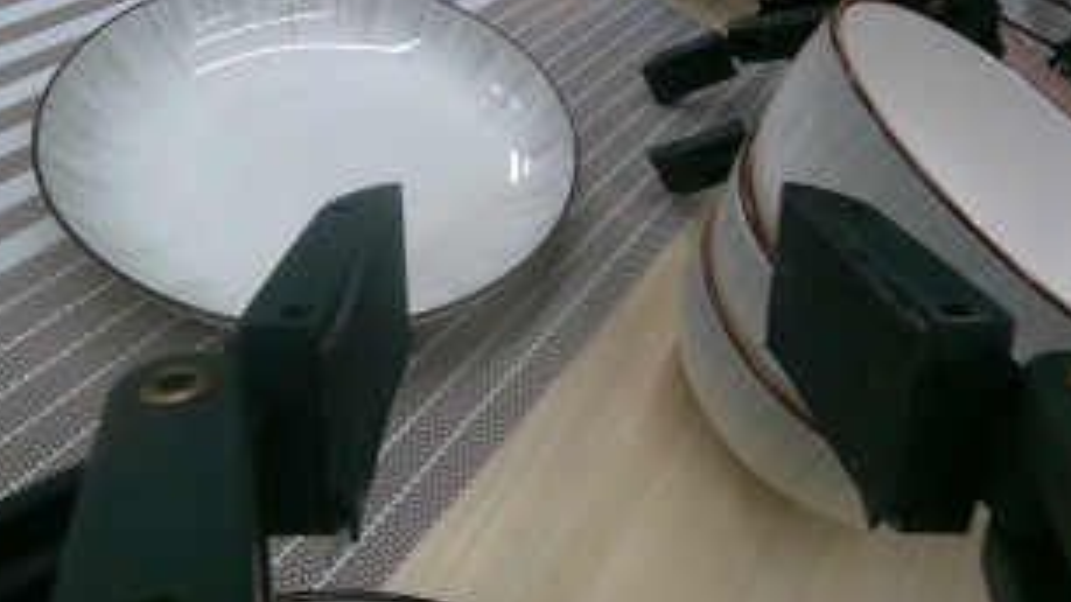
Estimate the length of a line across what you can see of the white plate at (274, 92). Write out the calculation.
Real size ≈ 17.8 cm
Opposite edges: (36, 154), (571, 135)
Size in the image = sqrt((571 - 36)^2 + (154 - 135)^2) = 535 px
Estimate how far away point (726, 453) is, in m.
0.244
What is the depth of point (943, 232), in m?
0.144
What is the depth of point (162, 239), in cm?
24.4
